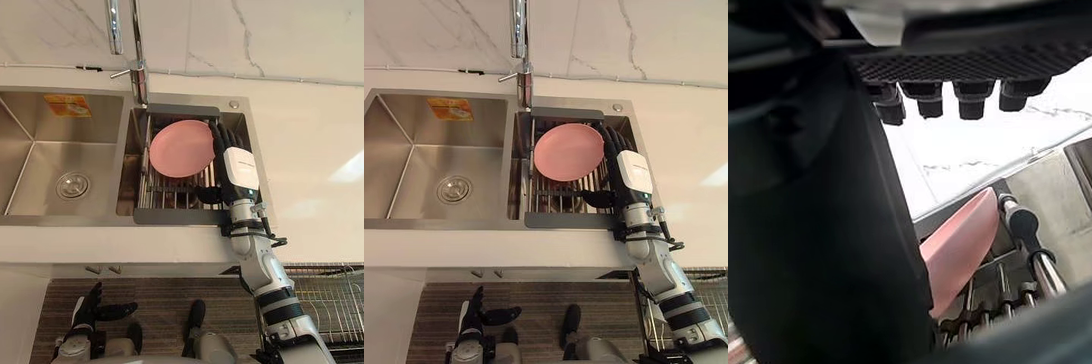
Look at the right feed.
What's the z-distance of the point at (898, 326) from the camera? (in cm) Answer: 6.9
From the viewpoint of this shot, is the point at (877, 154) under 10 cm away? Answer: yep
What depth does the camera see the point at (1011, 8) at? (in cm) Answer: 4.9
